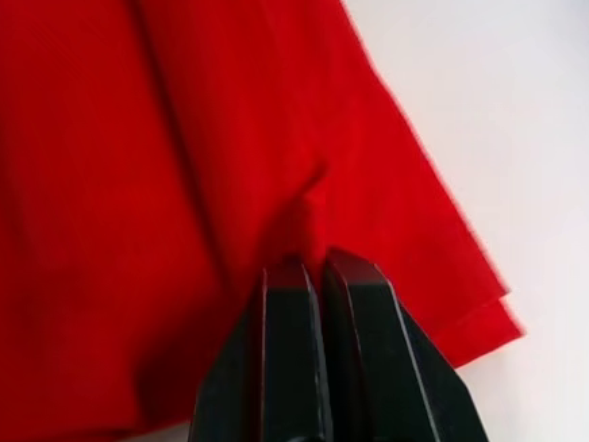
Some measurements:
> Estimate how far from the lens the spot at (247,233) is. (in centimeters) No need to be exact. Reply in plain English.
The camera is separated from the spot at (247,233) by 10 centimeters.
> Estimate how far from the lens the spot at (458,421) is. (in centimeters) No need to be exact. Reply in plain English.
The camera is separated from the spot at (458,421) by 6 centimeters.
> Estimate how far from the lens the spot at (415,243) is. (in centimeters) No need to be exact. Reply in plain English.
The camera is separated from the spot at (415,243) by 12 centimeters.
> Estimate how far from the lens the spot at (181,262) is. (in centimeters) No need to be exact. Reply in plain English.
The camera is separated from the spot at (181,262) by 10 centimeters.
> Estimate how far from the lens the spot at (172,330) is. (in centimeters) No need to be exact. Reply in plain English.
The camera is separated from the spot at (172,330) by 9 centimeters.
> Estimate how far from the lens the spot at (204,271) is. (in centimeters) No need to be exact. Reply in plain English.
The camera is separated from the spot at (204,271) by 10 centimeters.
